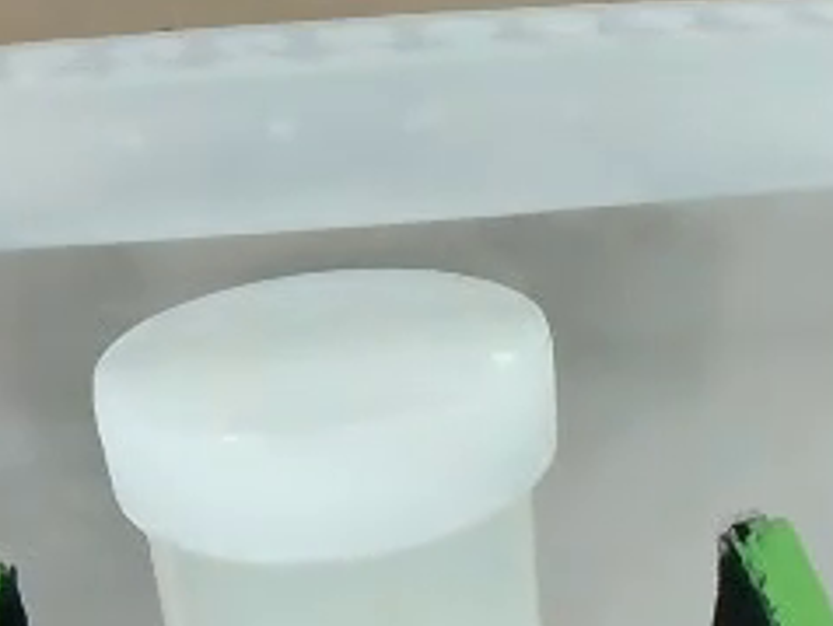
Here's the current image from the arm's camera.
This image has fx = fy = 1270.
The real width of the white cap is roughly 4.9 centimetres.
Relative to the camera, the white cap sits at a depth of 12.6 centimetres.
